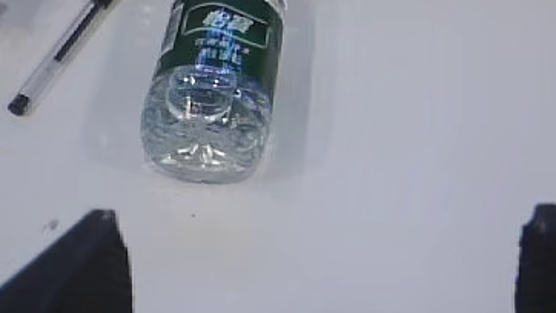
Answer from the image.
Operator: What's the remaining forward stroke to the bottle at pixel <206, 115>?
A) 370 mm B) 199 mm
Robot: B
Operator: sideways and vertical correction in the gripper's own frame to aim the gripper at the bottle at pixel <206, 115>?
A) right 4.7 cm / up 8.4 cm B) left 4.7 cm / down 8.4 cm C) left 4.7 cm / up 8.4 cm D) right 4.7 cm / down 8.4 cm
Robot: B
